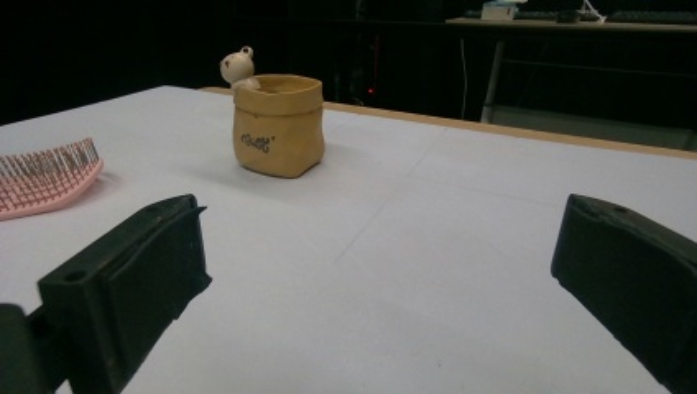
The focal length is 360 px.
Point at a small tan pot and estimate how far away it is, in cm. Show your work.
Location: (278, 125)
Endpoints: (233, 118), (322, 103)
Apparent span = √((322 - 233)² + (118 - 103)²) = 90 px
Physical span ≈ 8.0 cm
Distance = focal length · physical span / apparent span = 360 · 8.0 / 90 = 32.0 cm
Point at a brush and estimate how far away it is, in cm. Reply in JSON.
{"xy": [45, 179], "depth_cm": 29.4}
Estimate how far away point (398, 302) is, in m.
0.193
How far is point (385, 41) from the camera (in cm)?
195.1
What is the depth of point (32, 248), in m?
0.235
